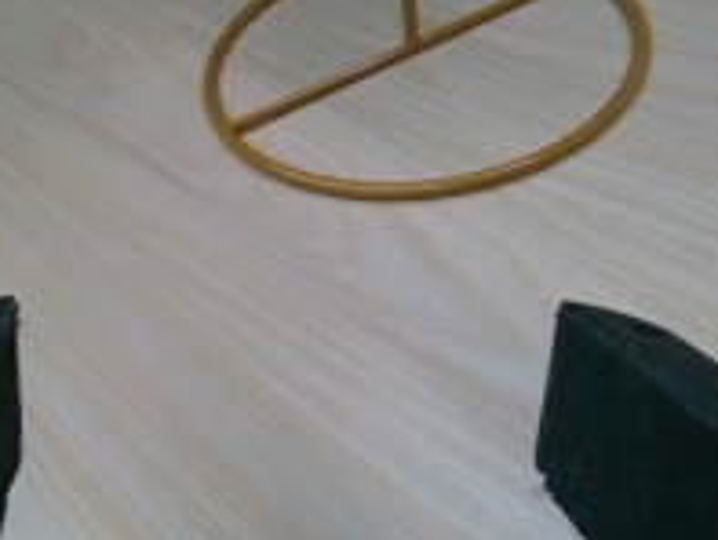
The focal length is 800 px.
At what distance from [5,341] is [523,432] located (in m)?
0.144

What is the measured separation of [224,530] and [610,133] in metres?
0.172

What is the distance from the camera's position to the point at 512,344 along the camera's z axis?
0.721 ft

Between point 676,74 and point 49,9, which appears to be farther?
point 49,9

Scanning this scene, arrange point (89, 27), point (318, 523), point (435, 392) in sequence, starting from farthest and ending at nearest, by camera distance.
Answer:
point (89, 27) → point (435, 392) → point (318, 523)

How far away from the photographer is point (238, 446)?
205 mm

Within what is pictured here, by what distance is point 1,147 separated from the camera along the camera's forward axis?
30.2cm

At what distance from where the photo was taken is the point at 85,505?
19.7 cm

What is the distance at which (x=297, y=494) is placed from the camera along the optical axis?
195 mm

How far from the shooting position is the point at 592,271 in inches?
9.19

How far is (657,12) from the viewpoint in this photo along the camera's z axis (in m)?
0.307

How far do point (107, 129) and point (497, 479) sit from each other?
19.8 cm

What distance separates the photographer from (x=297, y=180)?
10.51 inches

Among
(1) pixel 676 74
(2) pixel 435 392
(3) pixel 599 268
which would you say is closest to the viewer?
(2) pixel 435 392

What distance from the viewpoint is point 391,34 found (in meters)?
0.319

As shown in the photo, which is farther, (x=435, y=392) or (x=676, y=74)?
(x=676, y=74)

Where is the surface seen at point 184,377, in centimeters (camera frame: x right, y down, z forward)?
(-5.0, 3.1, 22.1)

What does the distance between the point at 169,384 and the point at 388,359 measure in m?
0.061

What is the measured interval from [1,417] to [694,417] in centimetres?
7.1

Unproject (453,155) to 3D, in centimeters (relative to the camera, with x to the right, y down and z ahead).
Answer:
(2.9, -3.7, 26.9)

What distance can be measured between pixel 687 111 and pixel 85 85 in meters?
0.223

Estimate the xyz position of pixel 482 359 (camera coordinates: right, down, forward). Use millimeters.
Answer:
(31, 24, 217)

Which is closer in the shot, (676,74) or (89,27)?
(676,74)
